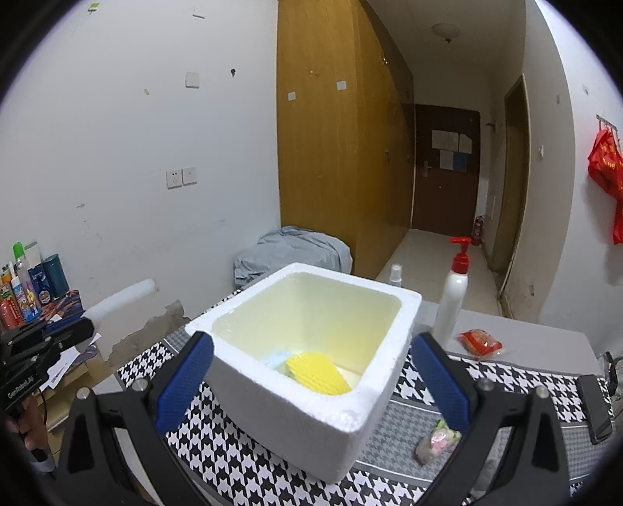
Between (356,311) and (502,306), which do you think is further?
(502,306)

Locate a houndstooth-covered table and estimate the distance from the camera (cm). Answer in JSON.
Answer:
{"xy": [241, 459], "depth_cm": 20.4}

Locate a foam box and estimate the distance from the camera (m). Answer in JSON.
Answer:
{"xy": [312, 424], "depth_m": 0.125}

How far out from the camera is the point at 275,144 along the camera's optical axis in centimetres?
150.2

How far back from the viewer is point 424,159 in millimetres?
3152

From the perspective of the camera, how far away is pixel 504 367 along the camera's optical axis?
0.954 ft

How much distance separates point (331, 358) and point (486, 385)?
28.5cm

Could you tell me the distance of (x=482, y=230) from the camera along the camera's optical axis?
9.474ft

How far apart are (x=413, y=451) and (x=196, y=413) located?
293 millimetres

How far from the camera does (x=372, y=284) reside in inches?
10.45

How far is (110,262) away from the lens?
76.4cm

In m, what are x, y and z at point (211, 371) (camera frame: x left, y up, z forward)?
(0.093, -0.098, 0.191)

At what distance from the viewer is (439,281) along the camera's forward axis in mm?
2091

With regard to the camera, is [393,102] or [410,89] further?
[410,89]

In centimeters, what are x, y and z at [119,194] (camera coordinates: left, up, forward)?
(81.9, 30.1, 73.7)

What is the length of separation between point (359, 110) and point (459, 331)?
1307 millimetres

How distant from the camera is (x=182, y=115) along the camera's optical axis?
0.871 m

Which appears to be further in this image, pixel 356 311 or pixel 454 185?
pixel 454 185

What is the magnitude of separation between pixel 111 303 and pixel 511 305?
7.125ft
